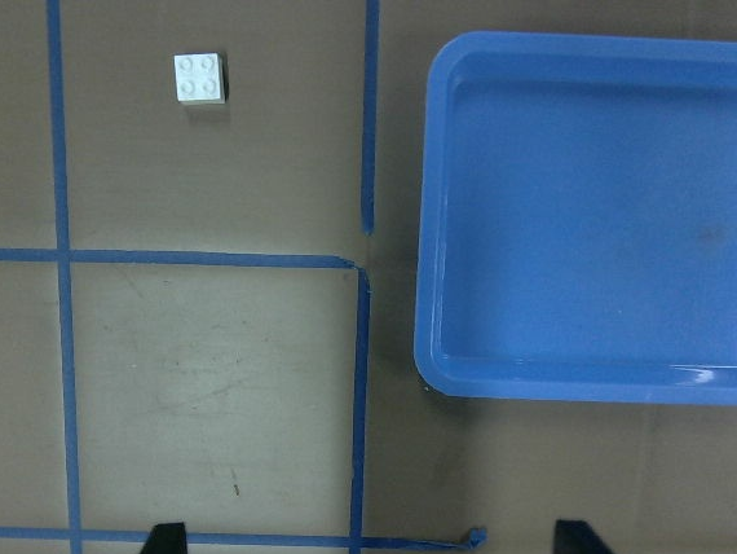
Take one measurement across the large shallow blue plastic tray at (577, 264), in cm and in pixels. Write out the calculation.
Physical span: about 26.4 cm
Opposite edges: (574, 399), (586, 36)
Span in the image = sqrt((586 - 574)^2 + (399 - 36)^2) = 363 px
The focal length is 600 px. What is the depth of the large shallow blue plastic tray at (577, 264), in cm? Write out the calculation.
Depth = focal length * physical span / span in the image = 600 * 26.4 / 363 = 43.6 cm
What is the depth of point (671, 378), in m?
0.475
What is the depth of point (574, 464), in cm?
50.5
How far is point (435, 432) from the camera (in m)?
0.500
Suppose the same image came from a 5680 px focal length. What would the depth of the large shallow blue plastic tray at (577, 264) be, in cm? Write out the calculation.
Depth = focal length * physical span / span in the image = 5680 * 26.4 / 363 = 413.1 cm
